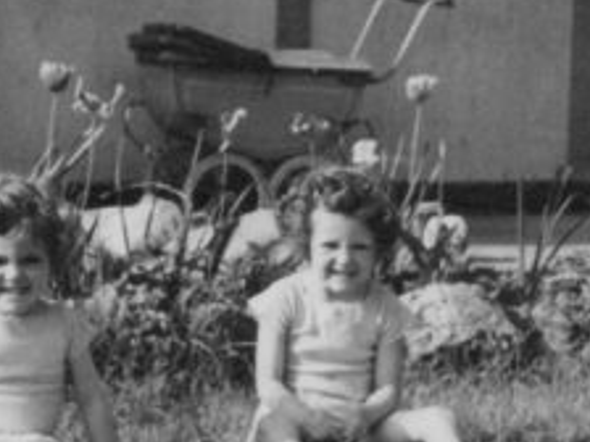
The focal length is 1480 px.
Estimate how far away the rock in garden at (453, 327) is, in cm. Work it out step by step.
Opposite edges: (407, 349), (518, 328)
Physical span ≈ 30.5 cm
Apparent span = √((518 - 407)² + (349 - 328)²) = 113 px
Distance from the camera = focal length × physical span / apparent span = 1480 × 30.5 / 113 = 399.5 cm
